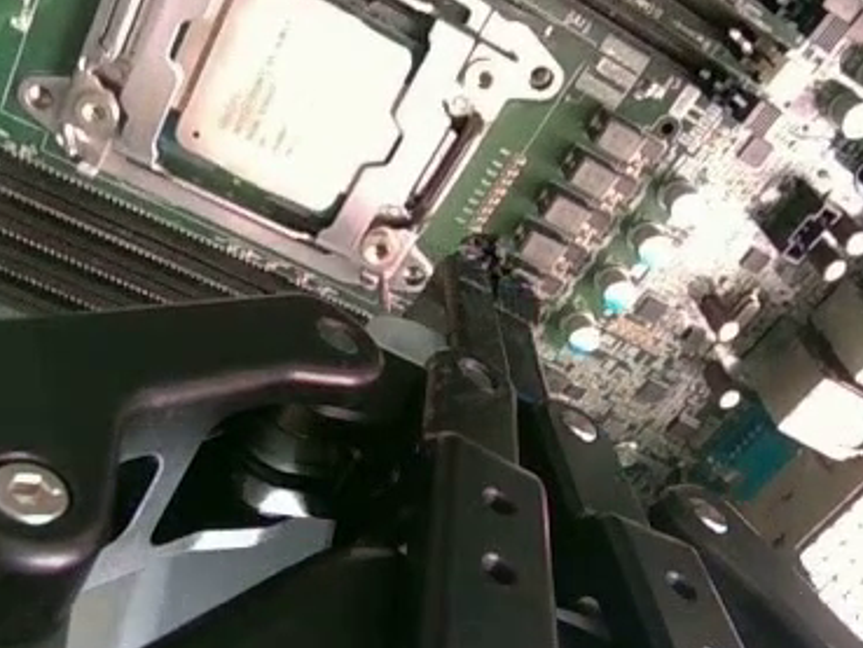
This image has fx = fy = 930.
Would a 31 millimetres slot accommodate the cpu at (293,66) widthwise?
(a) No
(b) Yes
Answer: (a)
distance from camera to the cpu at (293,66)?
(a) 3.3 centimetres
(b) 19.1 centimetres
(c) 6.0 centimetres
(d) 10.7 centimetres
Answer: (b)
